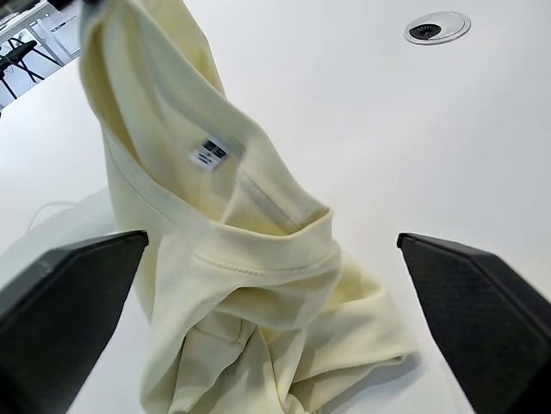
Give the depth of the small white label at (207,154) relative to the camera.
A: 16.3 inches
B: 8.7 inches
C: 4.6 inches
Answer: C
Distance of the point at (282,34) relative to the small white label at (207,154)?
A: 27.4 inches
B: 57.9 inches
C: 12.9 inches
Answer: C
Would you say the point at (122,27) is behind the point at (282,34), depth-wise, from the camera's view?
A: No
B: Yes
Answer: A
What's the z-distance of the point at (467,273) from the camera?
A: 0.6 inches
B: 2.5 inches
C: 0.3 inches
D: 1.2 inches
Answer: B
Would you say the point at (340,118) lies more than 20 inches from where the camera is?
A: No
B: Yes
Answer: A
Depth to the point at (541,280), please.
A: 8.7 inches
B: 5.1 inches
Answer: B
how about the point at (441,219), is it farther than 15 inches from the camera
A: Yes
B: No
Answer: B
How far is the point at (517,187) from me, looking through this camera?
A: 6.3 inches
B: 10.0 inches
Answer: A
